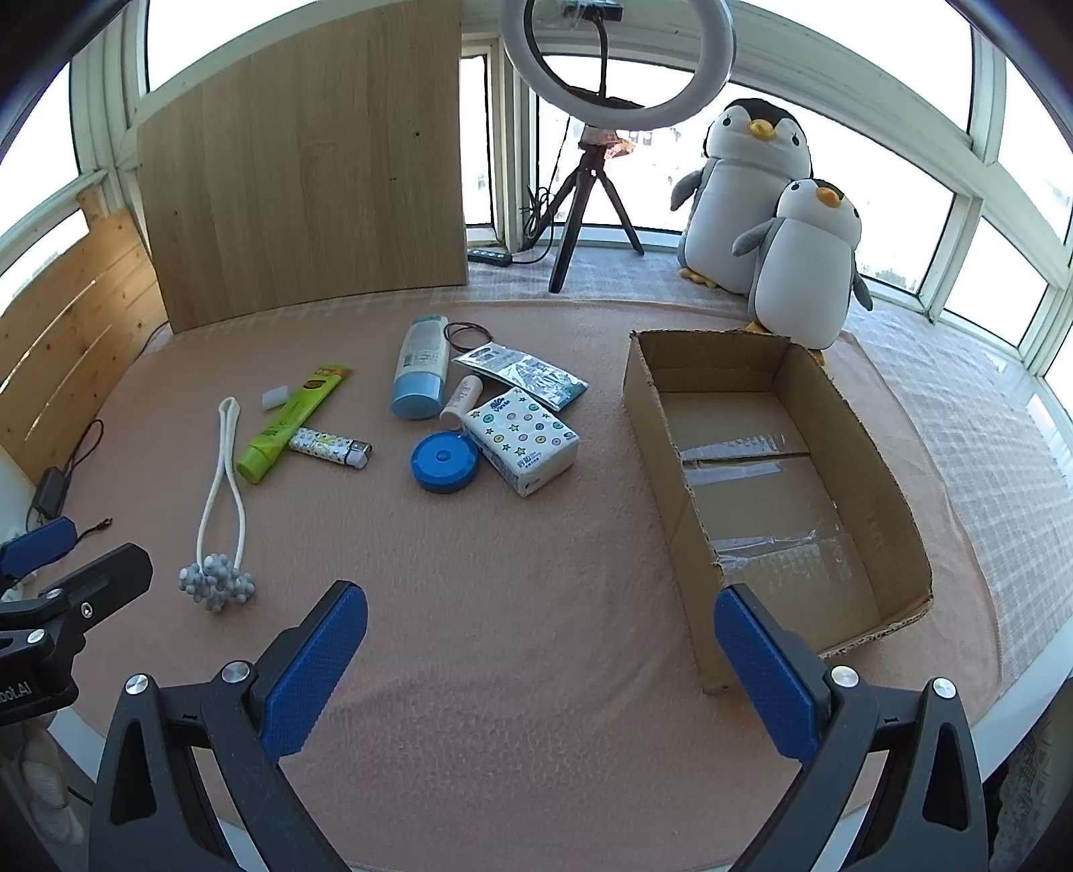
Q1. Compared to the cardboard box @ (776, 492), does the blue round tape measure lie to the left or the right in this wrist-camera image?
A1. Left.

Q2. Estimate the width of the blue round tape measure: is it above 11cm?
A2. Nope.

